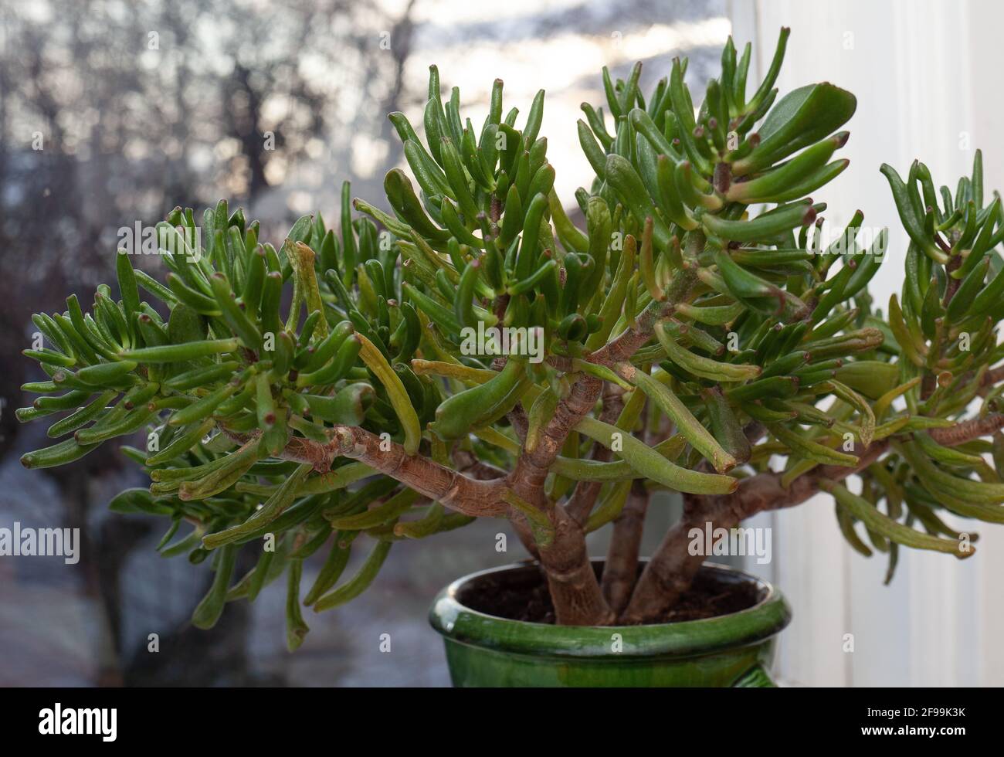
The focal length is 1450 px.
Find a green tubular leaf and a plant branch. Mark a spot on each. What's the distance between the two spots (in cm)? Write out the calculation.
Green tubular leaf: pixel (656, 463), depth: about 60.1 cm
Plant branch: pixel (748, 504), depth: about 73.4 cm
Offset in the image plane: about 6.7 cm
Depth offset = 73.4 - 60.1 = 13.3 cm
Distance = sqrt(offset in the image plane^2 + depth offset^2) = sqrt(6.7^2 + 13.3^2) = 14.9 cm
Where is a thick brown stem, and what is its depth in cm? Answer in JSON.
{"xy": [536, 465], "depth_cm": 64.2}
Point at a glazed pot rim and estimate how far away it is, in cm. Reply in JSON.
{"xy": [601, 636], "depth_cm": 65.3}
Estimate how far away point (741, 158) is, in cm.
56.3
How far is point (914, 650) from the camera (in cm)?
105.9
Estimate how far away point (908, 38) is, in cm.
103.6
